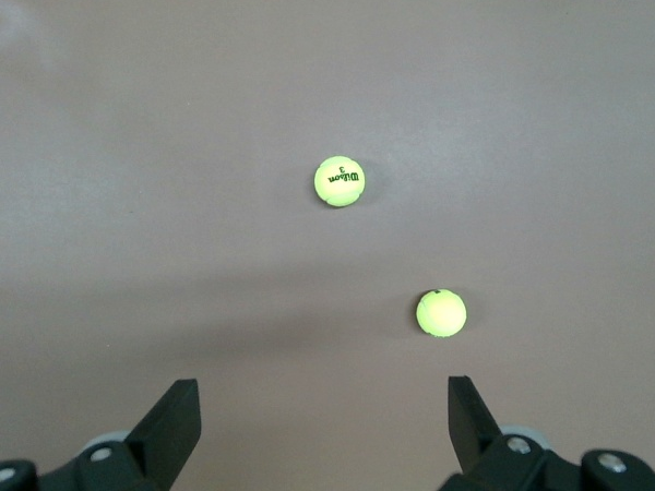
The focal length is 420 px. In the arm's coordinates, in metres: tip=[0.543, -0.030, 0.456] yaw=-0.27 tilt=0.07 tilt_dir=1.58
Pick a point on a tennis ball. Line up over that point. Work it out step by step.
Tennis ball: at (338, 175)
Where the gripper would land: (347, 255)
Gap right in the picture ≈ -0.008 m
Gap up in the picture ≈ 0.112 m
Picture right, in the arm's axes = (cos(yaw), sin(yaw)) = (cos(-0.27), sin(-0.27)) = (0.964, -0.267)
Picture up, in the arm's axes = (-sin(yaw), cos(yaw)) = (0.267, 0.964)
Move = gap right × picture right + gap up × picture up = -0.008 × (0.964, -0.267) + 0.112 × (0.267, 0.964) = (0.022, 0.110) m
New position = tip + move = (0.543, -0.030) + (0.022, 0.110) = (0.565, 0.080) m
Distance to move = √(0.022² + 0.110²) = 0.112 m
Lined up already (within 0.02 m)? 0.112 ≥ 0.02, so no
